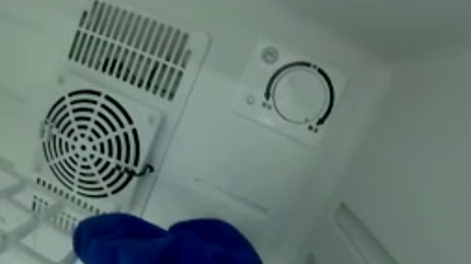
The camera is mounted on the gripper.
Looking through the camera, the dial seen at column 296, row 95 is about 7.0 inches away.
The dial seen at column 296, row 95 is roughly 1.9 inches across.
The distance between the lens and the fan grille seen at column 94, row 142 is 7.5 inches.
